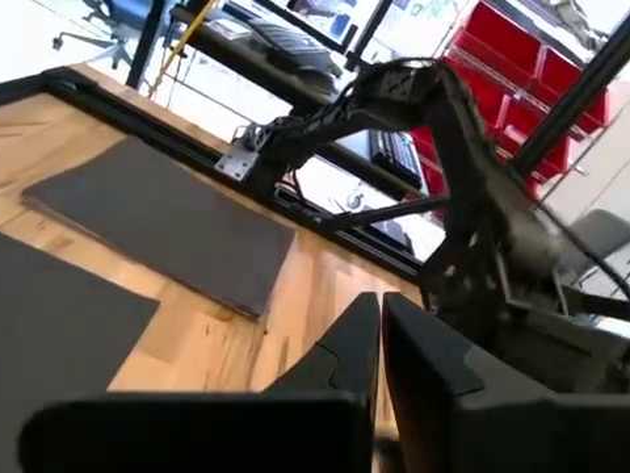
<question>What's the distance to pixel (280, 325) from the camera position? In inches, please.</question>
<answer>21.2 inches.</answer>
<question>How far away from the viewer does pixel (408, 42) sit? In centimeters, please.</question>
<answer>262.2 centimeters.</answer>
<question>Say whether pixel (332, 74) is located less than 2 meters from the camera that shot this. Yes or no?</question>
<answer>Yes.</answer>
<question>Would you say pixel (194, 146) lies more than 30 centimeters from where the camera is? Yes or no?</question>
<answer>Yes.</answer>
